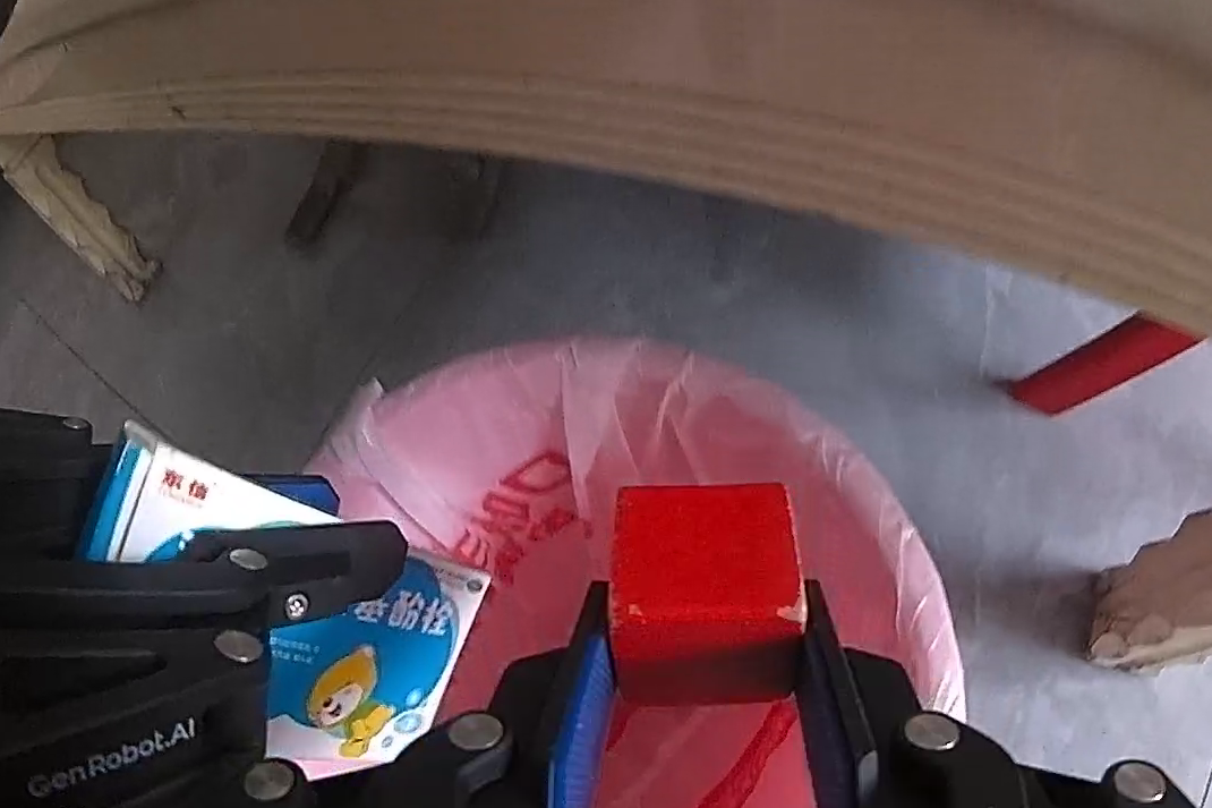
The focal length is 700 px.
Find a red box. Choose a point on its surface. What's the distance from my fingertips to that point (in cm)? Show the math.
Where the fingertips would meet: pixel (708, 619), depth ≈ 12.9 cm
Red box: pixel (708, 590), depth ≈ 10.4 cm
Ahead = object depth − fingertip depth = 10.4 − 12.9 = -2.5 cm
Right of the fingertips ≈ 0.0 cm
Down from the fingertips ≈ -1.2 cm
Distance = √(ahead² + right² + down²) = √((-2.5)² + 0.0² + (-1.2)²) = 2.8 cm
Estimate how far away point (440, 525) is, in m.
0.293
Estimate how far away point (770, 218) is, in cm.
62.4
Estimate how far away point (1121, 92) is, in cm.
8.7
